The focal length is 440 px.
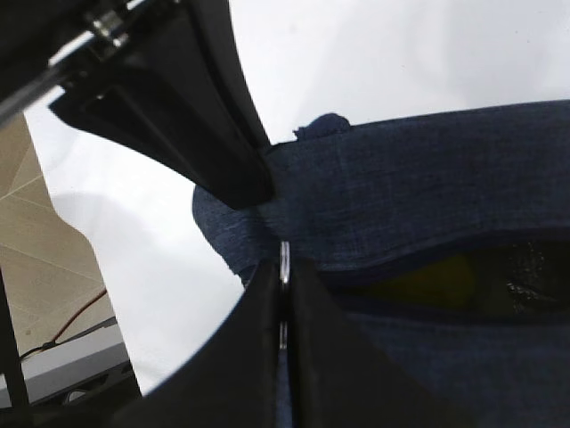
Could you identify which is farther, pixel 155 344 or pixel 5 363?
pixel 5 363

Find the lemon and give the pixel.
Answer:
[431,283]

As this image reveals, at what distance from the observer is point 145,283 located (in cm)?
39.8

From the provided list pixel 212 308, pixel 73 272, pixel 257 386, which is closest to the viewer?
pixel 257 386

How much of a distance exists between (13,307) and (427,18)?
149.7 cm

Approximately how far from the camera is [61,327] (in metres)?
1.345

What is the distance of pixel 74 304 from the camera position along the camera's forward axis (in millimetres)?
1364

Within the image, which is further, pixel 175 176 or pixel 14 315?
pixel 14 315

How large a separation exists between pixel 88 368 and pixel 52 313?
0.687 metres

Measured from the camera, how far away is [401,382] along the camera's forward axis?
0.218ft

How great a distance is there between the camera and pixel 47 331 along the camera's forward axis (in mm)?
1365

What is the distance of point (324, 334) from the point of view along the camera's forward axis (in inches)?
3.19

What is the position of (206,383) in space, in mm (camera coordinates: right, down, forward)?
(-12, 28, 66)

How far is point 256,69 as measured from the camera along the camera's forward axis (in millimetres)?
436

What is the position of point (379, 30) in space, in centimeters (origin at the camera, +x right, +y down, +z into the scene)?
(8.8, -15.9, 41.7)

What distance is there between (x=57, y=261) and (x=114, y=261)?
1151 mm

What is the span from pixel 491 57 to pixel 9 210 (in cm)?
156.8

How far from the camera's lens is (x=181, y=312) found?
1.255ft
